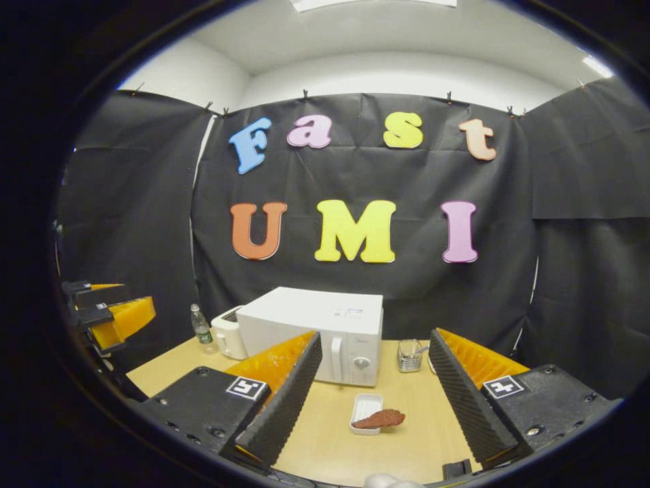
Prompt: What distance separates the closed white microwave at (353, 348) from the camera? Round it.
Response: 19 inches

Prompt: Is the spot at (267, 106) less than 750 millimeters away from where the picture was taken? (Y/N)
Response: N

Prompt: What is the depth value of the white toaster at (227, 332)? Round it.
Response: 23 inches

